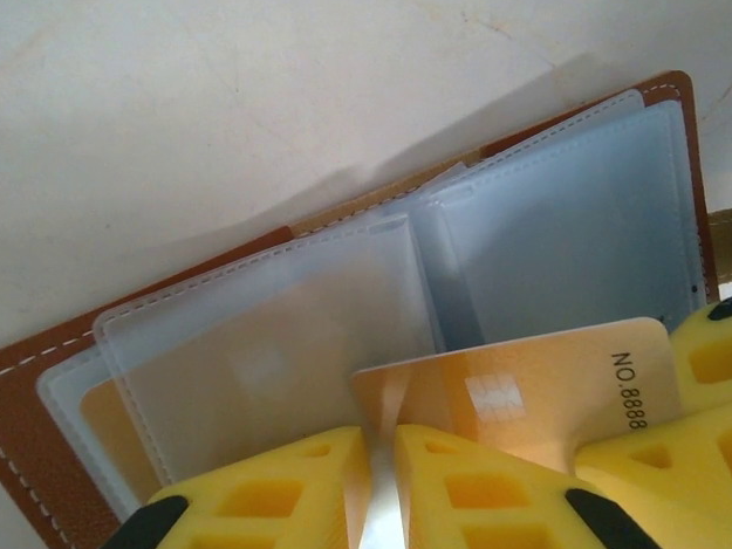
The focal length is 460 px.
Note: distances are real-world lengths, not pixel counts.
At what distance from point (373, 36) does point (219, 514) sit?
0.085 meters

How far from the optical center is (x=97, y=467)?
0.078 m

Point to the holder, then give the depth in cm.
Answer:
(22, 392), 7.3 cm

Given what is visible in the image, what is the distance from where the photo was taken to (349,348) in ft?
0.290

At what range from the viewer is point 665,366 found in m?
0.073

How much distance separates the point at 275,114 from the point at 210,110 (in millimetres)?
11

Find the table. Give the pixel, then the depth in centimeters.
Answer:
(227, 100), 8.0 centimeters

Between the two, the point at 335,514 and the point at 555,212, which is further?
the point at 555,212

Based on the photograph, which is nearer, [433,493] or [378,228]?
[433,493]

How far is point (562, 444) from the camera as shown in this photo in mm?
82

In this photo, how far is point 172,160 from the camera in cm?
7.8

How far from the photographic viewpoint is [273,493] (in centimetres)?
7.0

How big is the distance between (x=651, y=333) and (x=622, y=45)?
77 mm

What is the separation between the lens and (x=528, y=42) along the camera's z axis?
10.1cm

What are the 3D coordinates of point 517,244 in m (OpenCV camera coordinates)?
(0.032, -0.007, 0.098)

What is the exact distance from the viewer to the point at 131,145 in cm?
7.6

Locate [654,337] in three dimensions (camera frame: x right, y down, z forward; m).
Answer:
(0.045, 0.010, 0.072)

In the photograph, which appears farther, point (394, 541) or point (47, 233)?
point (394, 541)

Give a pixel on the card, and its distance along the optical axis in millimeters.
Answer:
(542, 375), 78 millimeters
